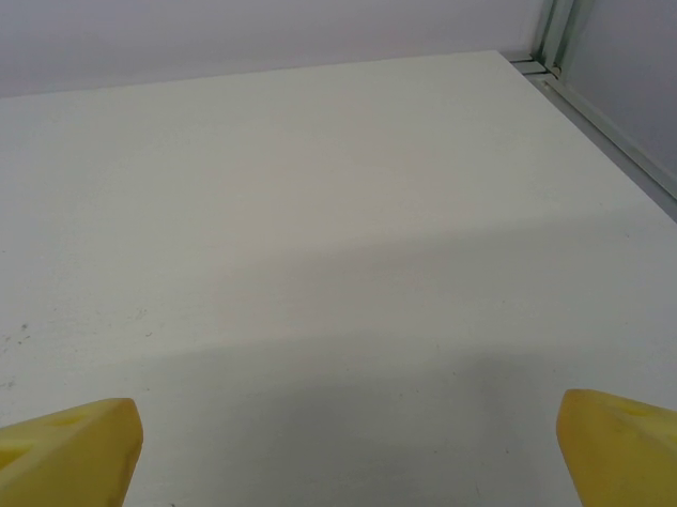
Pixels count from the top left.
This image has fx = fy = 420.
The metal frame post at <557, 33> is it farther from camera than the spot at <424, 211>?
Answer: yes
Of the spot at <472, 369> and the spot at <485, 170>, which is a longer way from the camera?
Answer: The spot at <485, 170> is further away.
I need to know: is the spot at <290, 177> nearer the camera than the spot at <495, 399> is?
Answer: no
